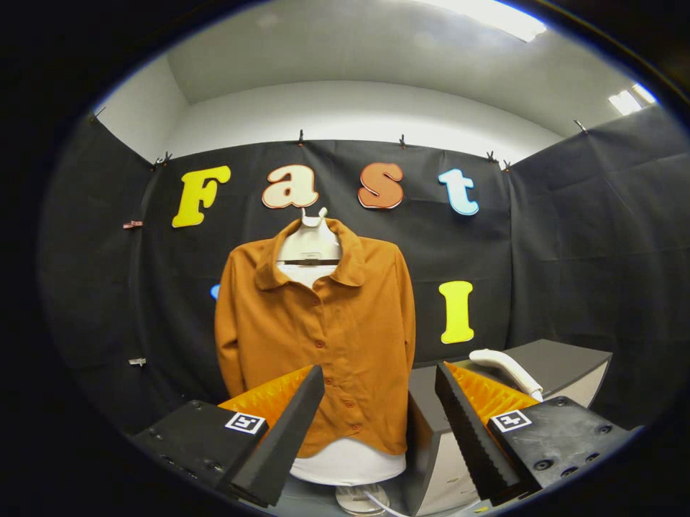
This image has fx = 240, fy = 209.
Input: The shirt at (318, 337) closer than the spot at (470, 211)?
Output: yes
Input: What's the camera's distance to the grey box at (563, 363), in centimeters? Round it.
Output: 34 cm
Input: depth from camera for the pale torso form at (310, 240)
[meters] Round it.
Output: 0.51 m
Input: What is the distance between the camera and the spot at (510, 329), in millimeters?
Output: 897 mm
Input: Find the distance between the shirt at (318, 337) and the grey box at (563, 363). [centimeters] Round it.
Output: 62 cm
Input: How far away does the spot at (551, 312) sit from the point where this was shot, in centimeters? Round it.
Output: 74 cm
